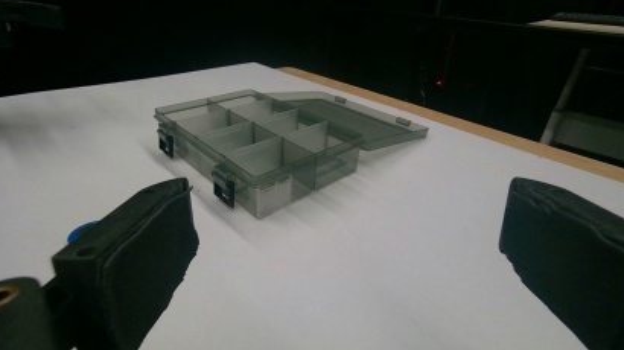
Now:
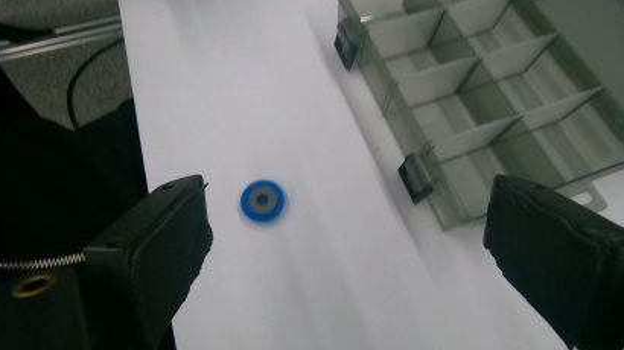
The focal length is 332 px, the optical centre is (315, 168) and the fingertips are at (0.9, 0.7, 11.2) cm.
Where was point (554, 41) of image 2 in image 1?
[299, 113]
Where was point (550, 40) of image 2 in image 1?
[294, 111]
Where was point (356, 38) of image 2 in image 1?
[169, 130]
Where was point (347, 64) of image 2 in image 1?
[171, 155]
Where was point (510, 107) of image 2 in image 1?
[274, 133]
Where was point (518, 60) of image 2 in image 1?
[275, 119]
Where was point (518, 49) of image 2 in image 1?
[275, 115]
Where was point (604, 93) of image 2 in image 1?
[329, 121]
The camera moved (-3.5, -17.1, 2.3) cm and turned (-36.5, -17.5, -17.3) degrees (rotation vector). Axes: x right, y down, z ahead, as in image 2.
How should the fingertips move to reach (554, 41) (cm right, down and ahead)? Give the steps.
Match in image 1: (299, 113)
Lens distortion: small
With the camera's turn undone = (299, 113) rotated by (36.5, 17.5, 17.3) degrees = (491, -168)
Parallax in y = -168 - 41 = -209 px
Pixels from centre = -168 - 168 = -336 px
Depth = (focal length * move down - pixels from centre * move ahead) / parallax = (332 * (-17.1) - (-336) * 2.3) / (-209) = (-5677.2 - (-772.8)) / (-209) = -4904.4 / (-209) = 23.5 cm
Right of the camera: about 17.1 cm
Down from the camera: about -9.1 cm
From the fingertips = (right, down, depth) - fingertips = (17.1, -9.1, 23.5) - (0.9, 0.7, 11.2) = (16.2, -9.8, 12.3) cm
If I closed now, would that point be between the fingertips? no
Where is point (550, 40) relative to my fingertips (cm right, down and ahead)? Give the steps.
Match in image 1: (294, 111)
Lens distortion: small
With the camera's turn undone = (294, 111) rotated by (36.5, 17.5, 17.3) degrees = (485, -173)
Parallax in y = -173 - 40 = -213 px
Pixels from centre = -173 - 168 = -341 px
Depth = (focal length * move down - pixels from centre * move ahead) / parallax = (332 * (-17.1) - (-341) * 2.3) / (-213) = (-5677.2 - (-784.3)) / (-213) = -4892.9 / (-213) = 23.0 cm
Right of the camera: about 16.4 cm
Down from the camera: about -9.0 cm
From the fingertips = (right, down, depth) - fingertips = (16.4, -9.0, 23.0) - (0.9, 0.7, 11.2) = (15.5, -9.7, 11.8) cm
If I closed now, would that point be between the fingertips? no
